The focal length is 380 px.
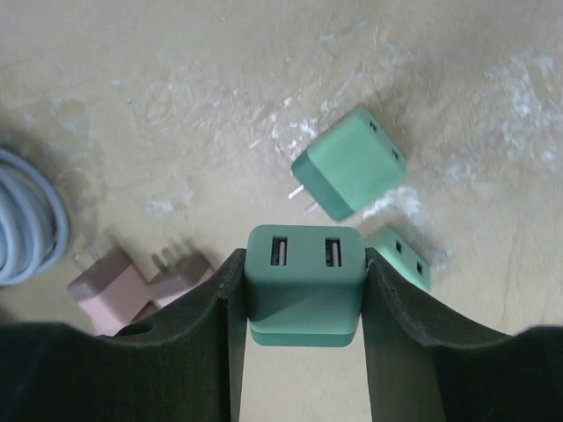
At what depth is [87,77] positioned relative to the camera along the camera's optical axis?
0.796 feet

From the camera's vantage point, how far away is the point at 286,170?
0.742 ft

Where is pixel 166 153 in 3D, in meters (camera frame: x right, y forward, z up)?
(-0.072, 0.249, 0.036)

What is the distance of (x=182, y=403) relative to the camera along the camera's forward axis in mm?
67

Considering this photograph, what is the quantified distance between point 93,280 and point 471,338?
269 millimetres

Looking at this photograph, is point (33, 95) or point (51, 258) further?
point (51, 258)

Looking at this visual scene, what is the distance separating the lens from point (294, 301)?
0.417ft

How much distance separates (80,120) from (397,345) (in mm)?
253

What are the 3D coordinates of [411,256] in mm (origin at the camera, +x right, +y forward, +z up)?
(73, 210, -26)

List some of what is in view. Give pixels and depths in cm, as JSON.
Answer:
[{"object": "green USB plug", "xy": [305, 286], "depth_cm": 12.2}]

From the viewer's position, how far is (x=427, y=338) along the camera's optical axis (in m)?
0.065

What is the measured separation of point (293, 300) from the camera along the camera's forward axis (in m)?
0.127

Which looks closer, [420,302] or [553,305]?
[420,302]

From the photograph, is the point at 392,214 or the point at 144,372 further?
the point at 392,214

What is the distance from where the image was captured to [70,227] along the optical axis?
12.28 inches

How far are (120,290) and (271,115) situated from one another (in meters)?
0.174

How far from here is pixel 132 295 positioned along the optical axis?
29.4cm

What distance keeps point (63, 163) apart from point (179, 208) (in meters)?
0.092
